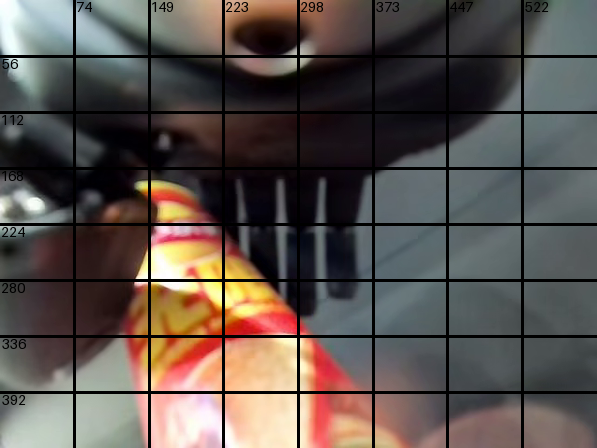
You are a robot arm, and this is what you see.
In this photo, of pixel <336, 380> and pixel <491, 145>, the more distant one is pixel <491, 145>.
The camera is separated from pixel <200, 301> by 7.9 centimeters.
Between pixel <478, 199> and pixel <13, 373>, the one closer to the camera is pixel <13, 373>.
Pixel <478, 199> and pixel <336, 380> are 27.6 centimeters apart.
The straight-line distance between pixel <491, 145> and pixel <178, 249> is 29.7 centimeters.
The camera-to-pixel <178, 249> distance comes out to 9.1 centimeters.
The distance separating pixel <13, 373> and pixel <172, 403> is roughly 3.7 centimeters.
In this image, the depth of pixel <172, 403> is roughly 6.8 centimeters.
